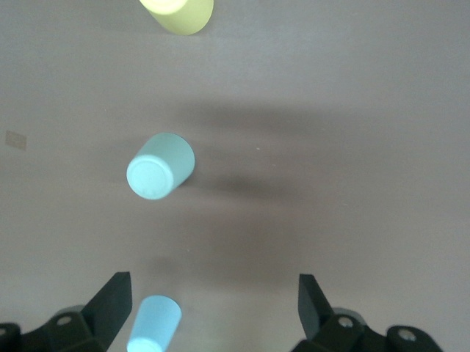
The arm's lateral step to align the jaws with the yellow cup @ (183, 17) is 0.043 metres to the left.
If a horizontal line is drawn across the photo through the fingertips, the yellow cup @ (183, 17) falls above it.
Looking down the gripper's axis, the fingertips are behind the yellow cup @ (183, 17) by 0.158 metres.
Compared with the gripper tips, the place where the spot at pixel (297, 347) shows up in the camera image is lower.
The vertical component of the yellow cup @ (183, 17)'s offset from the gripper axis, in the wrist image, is 0.210 metres up.
